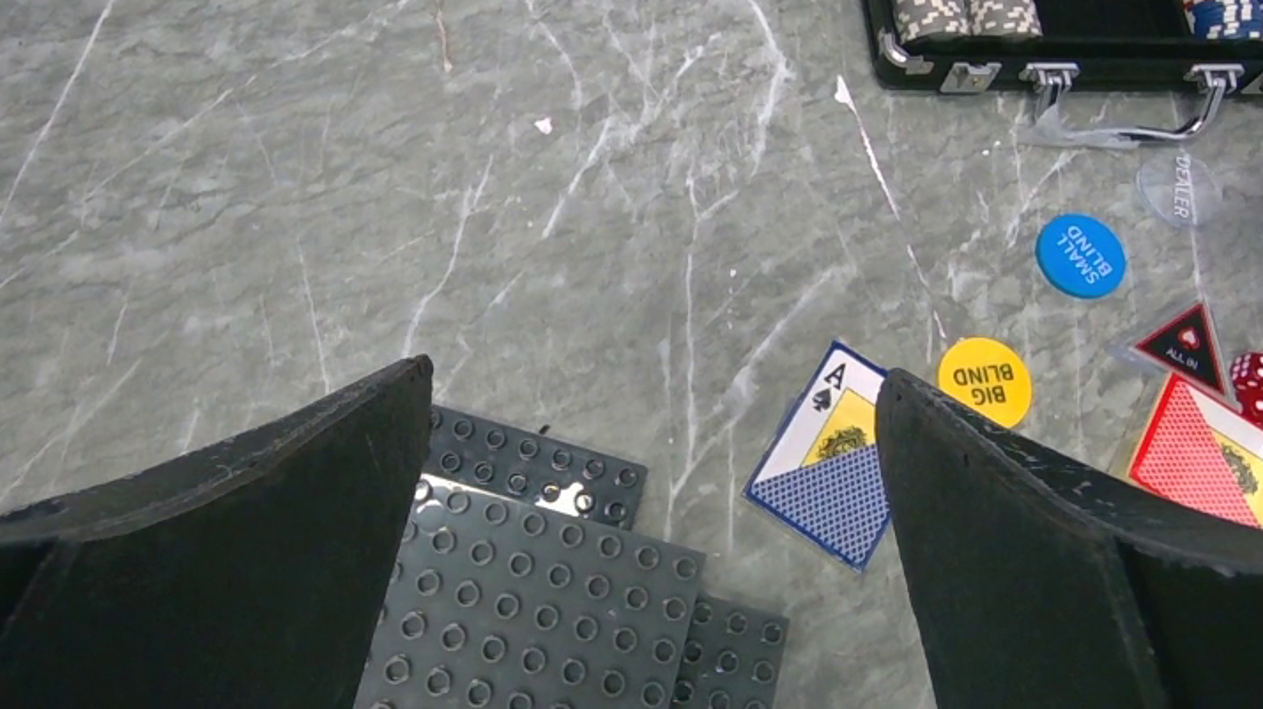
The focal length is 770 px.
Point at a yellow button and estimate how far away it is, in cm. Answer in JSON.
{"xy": [984, 381], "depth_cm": 39.6}
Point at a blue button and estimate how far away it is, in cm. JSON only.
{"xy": [1079, 253], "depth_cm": 42.8}
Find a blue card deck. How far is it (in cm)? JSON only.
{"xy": [841, 453], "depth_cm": 36.0}
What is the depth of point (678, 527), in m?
0.362
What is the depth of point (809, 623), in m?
0.352
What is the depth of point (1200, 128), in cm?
45.6
